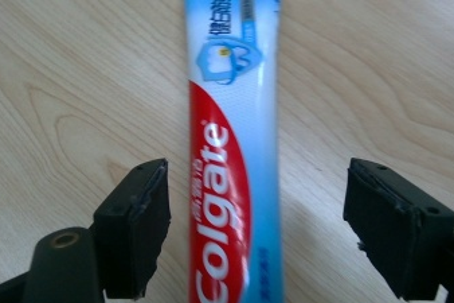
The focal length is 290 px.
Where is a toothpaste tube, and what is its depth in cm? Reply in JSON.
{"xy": [235, 279], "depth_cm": 11.8}
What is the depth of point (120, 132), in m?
0.16
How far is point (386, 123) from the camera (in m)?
0.15
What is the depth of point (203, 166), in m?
0.13
